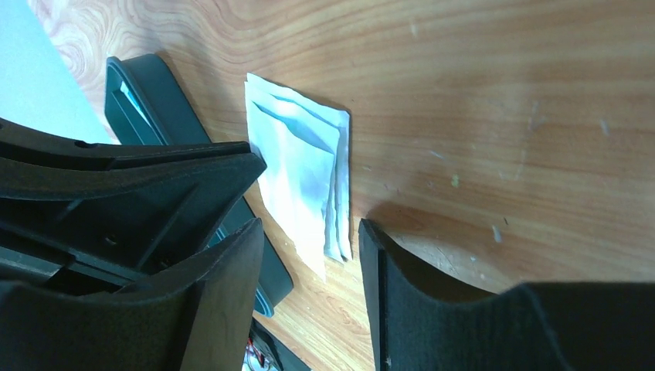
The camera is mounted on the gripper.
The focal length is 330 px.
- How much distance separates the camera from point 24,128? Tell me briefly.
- Around 14.3cm.
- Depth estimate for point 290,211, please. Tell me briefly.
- Roughly 18.5cm.
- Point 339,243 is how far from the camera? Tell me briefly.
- It's roughly 17.3cm from the lens.
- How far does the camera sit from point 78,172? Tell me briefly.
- 13.4cm, roughly.
